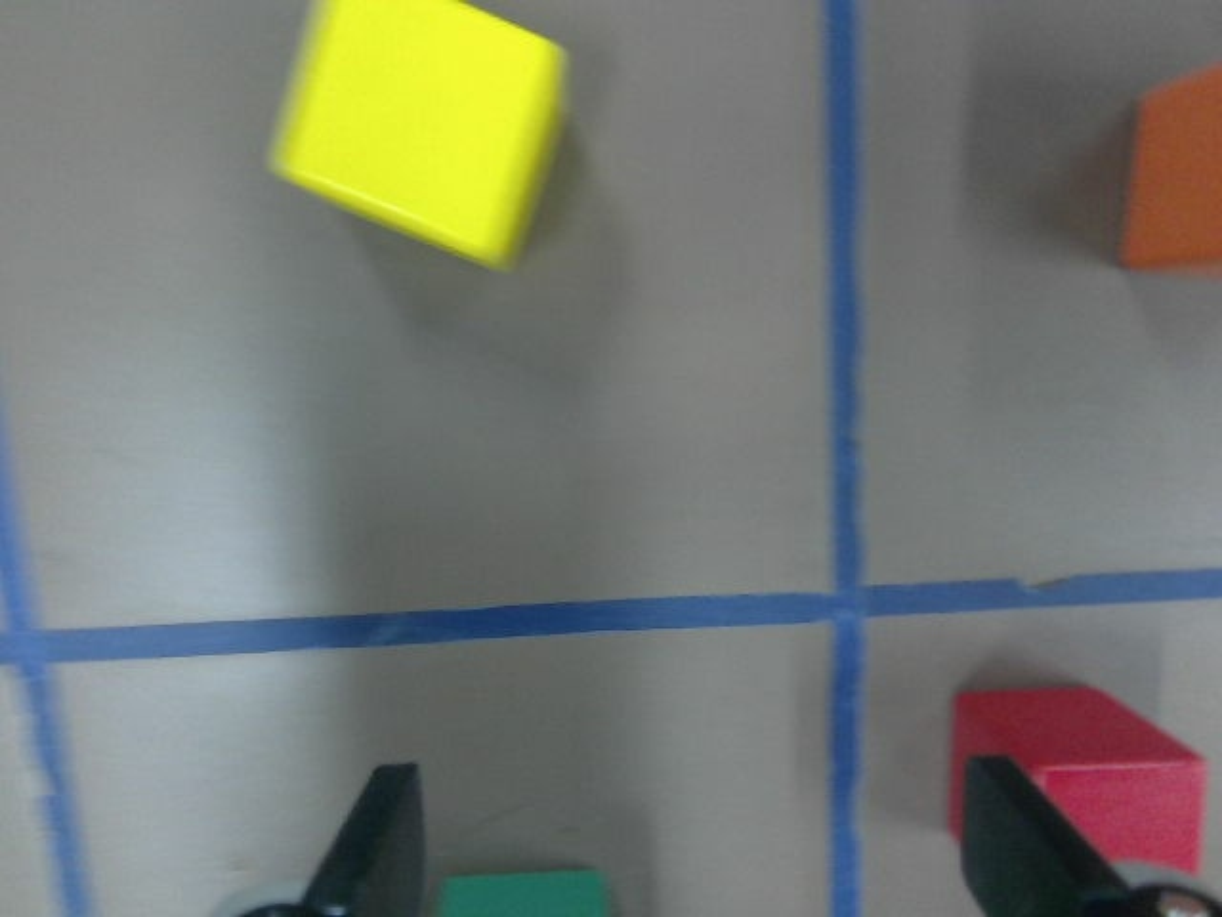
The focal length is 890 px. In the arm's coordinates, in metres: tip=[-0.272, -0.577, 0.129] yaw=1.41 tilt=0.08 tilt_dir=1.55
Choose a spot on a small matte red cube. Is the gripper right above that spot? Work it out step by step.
Small matte red cube: pixel (1110, 768)
Spot straight below the gripper: (626, 595)
Gap right in the picture ≈ 0.140 m
Gap up in the picture ≈ -0.047 m
Picture right, in the arm's axes = (cos(yaw), sin(yaw)) = (cos(1.41), sin(1.41)) = (0.160, 0.987)
Picture up, in the arm's axes = (-sin(yaw), cos(yaw)) = (-0.987, 0.160)
Move = gap right · picture right + gap up · picture up = 0.140 · (0.160, 0.987) + (-0.047) · (-0.987, 0.160) = (0.069, 0.131) m
New position = tip + move = (-0.272, -0.577) + (0.069, 0.131) = (-0.203, -0.446) m
Distance to move = √(0.069² + 0.131²) = 0.148 m
Lined up (within 0.02 m)? 0.148 ≥ 0.02, so no
